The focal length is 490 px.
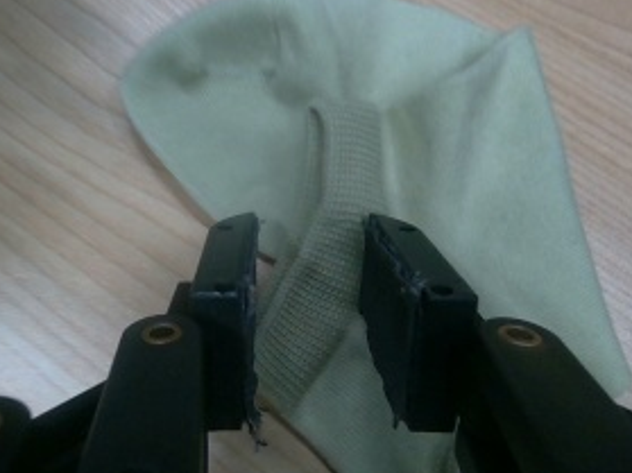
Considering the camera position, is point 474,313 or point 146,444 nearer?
point 146,444

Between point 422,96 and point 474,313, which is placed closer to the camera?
point 474,313

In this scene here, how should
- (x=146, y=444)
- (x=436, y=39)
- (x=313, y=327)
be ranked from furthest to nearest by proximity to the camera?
1. (x=436, y=39)
2. (x=313, y=327)
3. (x=146, y=444)

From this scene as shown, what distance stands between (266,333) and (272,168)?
0.112ft

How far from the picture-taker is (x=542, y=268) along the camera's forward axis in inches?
4.01

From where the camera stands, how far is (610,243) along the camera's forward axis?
0.424 feet

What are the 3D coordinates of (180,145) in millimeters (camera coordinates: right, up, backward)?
(-29, 19, -101)

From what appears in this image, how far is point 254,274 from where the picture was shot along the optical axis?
86 mm

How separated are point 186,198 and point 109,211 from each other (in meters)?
0.022

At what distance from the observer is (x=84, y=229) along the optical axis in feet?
0.365

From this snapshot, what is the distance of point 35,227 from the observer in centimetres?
11.0

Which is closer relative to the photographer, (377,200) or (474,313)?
(474,313)

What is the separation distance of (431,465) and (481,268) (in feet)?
0.126

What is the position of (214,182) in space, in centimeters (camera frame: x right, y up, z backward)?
(-2.1, 1.1, -10.1)

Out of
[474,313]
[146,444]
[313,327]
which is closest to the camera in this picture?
[146,444]

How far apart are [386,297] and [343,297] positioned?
15mm

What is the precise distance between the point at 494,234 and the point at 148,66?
80 mm

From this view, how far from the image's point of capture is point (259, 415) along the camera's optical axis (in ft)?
0.310

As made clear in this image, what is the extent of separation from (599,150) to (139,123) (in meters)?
0.115

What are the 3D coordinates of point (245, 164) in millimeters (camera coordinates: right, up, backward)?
(-15, 15, -103)

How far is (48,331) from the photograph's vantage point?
105 mm

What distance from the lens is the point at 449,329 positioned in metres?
0.072

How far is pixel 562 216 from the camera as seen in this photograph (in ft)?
0.342
